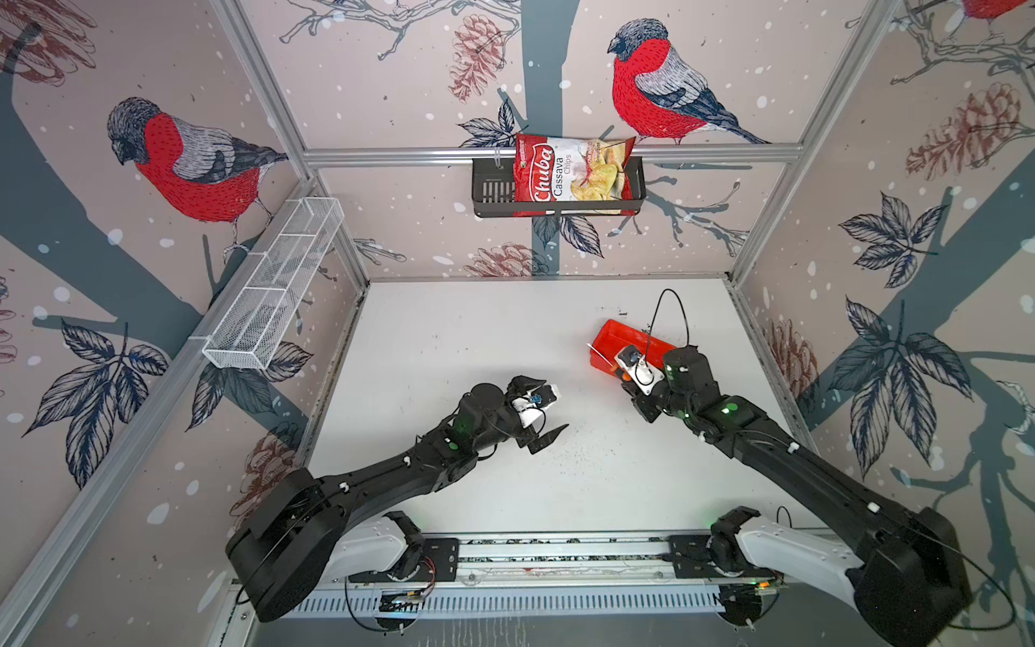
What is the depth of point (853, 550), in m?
0.440
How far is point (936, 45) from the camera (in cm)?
64.1
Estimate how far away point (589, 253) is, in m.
1.221
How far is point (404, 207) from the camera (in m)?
1.084
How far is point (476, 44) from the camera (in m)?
0.803
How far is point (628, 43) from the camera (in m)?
0.804
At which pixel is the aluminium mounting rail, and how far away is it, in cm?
(595, 559), 75.7 cm
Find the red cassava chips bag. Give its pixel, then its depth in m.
(546, 168), 0.892 m
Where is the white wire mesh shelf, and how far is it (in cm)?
(273, 281), 79.8 cm
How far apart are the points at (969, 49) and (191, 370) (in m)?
1.285
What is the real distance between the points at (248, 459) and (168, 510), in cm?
16.8
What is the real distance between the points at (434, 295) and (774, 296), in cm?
98.6
